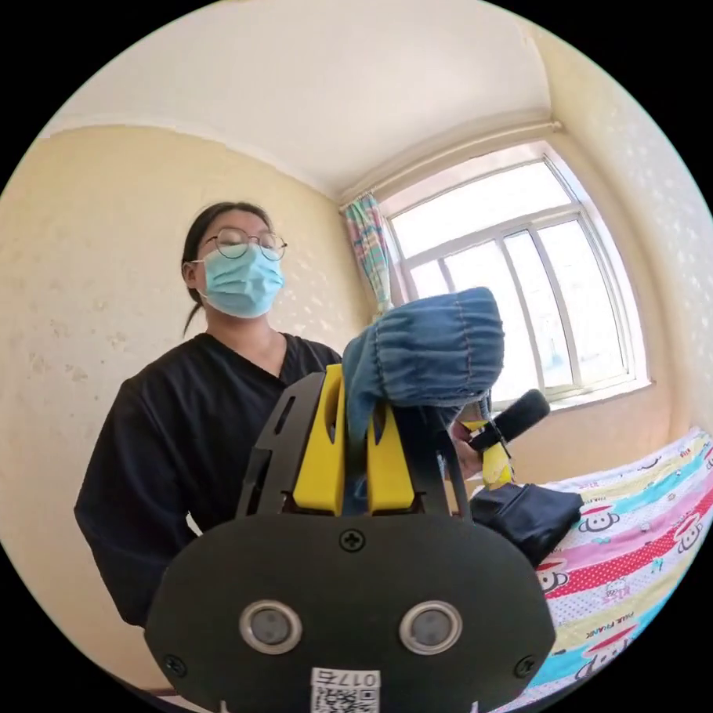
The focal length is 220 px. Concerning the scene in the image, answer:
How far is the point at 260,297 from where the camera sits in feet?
1.048

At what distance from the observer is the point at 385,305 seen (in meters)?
1.593

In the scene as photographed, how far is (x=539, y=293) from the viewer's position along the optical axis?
119.9cm

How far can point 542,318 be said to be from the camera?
119.9cm

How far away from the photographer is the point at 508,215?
50.47 inches

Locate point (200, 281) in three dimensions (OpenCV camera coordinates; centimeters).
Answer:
(-25.8, -12.9, 30.0)

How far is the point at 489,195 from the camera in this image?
1.351 meters

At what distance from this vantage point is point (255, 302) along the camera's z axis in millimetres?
317

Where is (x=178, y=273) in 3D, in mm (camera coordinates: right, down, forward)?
(-783, -385, 745)

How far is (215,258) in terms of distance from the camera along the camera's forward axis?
0.286 meters

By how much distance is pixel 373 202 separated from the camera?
160.3 centimetres

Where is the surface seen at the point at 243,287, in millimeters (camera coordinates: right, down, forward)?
(-171, -106, 300)
